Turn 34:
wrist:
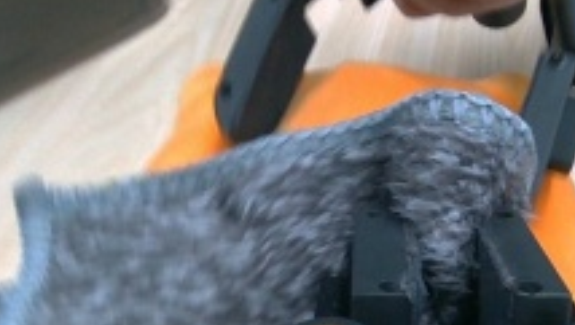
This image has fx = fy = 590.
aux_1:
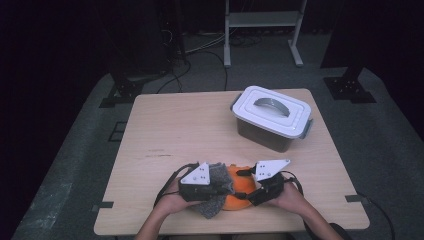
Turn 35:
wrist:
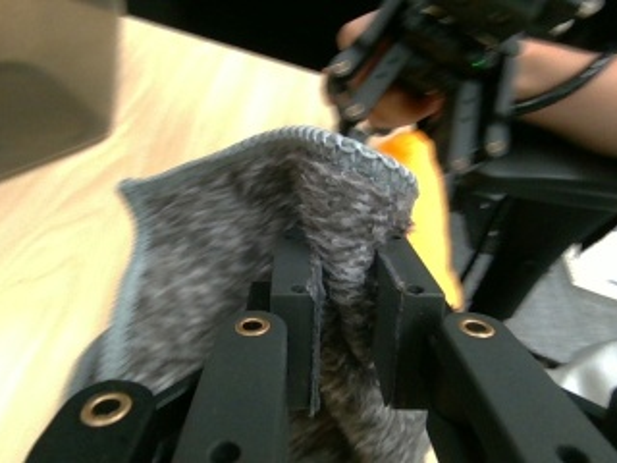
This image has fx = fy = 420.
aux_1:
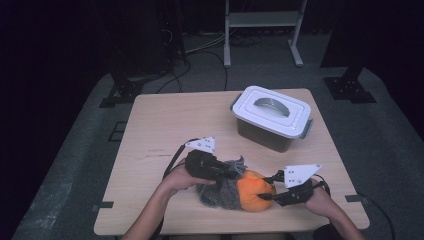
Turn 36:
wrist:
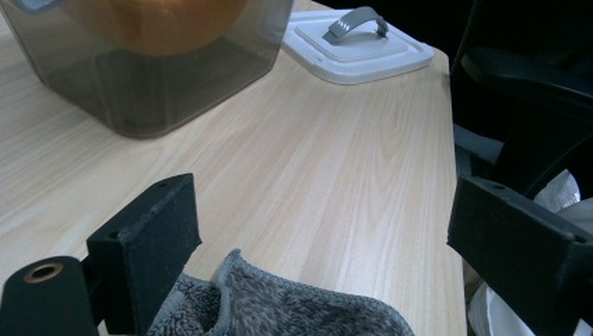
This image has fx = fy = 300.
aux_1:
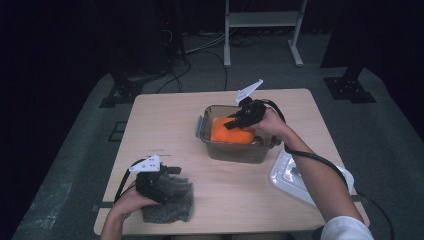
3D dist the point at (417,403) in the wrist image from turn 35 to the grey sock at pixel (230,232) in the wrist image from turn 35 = 6.1 cm.
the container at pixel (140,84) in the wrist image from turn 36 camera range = 19.3 cm.
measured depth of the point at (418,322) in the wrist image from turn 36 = 17.9 cm.
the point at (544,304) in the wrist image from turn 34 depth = 6.9 cm.
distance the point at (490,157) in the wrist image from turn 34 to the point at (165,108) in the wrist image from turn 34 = 21.8 cm.
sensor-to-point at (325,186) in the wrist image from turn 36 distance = 23.7 cm.
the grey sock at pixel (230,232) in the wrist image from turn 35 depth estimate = 11.2 cm.
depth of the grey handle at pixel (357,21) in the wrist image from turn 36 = 39.9 cm.
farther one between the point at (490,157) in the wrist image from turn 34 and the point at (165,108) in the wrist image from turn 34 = The point at (165,108) in the wrist image from turn 34.
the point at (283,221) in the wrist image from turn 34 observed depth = 10.3 cm.
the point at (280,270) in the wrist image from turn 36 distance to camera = 18.2 cm.
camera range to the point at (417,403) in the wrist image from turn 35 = 8.2 cm.
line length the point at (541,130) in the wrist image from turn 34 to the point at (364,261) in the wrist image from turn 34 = 6.5 cm.
